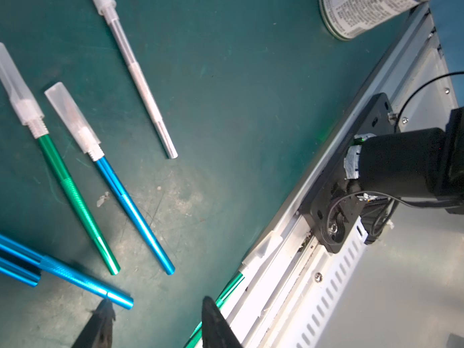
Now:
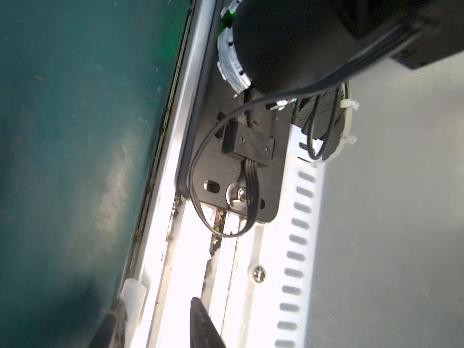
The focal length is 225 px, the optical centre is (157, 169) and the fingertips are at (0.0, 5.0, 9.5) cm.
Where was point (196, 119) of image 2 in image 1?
[324, 177]
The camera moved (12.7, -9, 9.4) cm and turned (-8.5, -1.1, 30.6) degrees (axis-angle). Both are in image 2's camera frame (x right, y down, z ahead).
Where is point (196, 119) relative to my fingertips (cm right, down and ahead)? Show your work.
In image 1: (324, 177)
Lens distortion: small
Without the rotation = (324, 177) rotated by (8.5, 1.1, -30.6) degrees = (308, 53)
Disparity in x = 308 - 196 = 112 px
Pixels from centre = 308 - 157 = 151 px
Depth = (focal length * move right - pixels from centre * move ahead) / disparity = (225 * 12.7 - 151 * 9.4) / 112 = (2857.5 - 1419.4) / 112 = 1438.1 / 112 = 12.8 cm
Right of the camera: about 2.3 cm
Down from the camera: about -2.7 cm
Offset = (right, down, depth) - fingertips = (2.3, -2.7, 12.8) - (0.0, 5.0, 9.5) = (2.3, -7.7, 3.3) cm
Between the fingers? no
